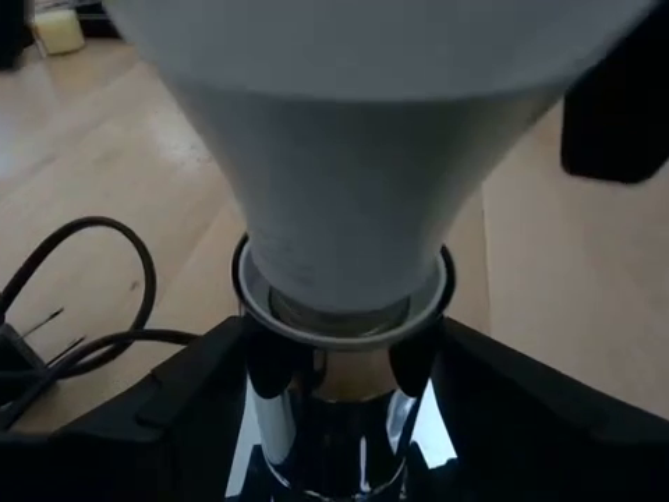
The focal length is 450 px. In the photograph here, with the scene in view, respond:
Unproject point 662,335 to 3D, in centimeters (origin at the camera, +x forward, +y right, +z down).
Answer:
(17.6, 12.1, 3.1)

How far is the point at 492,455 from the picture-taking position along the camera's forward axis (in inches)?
3.12

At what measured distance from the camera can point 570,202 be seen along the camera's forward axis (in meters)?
0.240

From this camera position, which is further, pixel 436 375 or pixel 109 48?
pixel 109 48

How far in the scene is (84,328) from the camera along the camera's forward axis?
0.578 ft

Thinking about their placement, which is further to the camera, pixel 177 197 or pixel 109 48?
pixel 109 48

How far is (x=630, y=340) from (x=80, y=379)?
0.203 m

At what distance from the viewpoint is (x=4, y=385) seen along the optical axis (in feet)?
0.469

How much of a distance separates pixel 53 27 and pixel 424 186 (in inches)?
21.15

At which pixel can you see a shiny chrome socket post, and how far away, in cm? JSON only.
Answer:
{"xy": [333, 405], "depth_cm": 9.1}

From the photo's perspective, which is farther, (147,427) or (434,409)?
(434,409)

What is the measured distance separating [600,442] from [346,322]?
39mm

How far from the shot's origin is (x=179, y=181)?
0.259 m

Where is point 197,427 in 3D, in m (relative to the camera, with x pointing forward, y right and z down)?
(0.065, -0.020, 0.026)

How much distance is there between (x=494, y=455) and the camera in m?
0.079

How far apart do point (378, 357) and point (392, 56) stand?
5.6 cm

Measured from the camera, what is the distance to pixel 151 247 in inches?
8.45

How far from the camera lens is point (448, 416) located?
0.312ft
